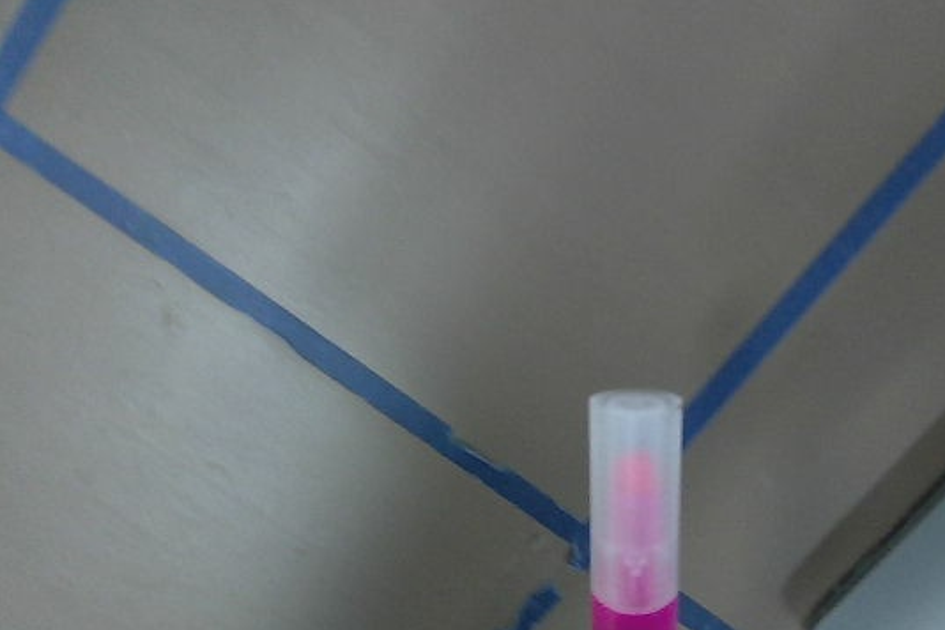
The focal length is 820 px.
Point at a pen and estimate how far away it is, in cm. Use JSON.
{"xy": [632, 425], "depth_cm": 14.1}
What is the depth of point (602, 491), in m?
0.146
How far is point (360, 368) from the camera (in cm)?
27.5
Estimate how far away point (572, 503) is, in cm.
28.9
